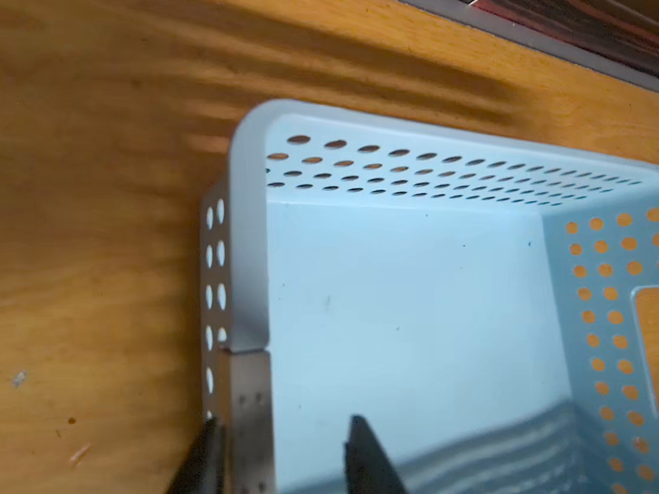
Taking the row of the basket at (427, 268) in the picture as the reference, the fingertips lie below it.
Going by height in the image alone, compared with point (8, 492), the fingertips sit higher.
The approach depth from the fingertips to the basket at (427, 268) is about 14 centimeters.
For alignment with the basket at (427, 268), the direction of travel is right.
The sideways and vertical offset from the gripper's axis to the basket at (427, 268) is 10 centimeters to the right and 5 centimeters down.
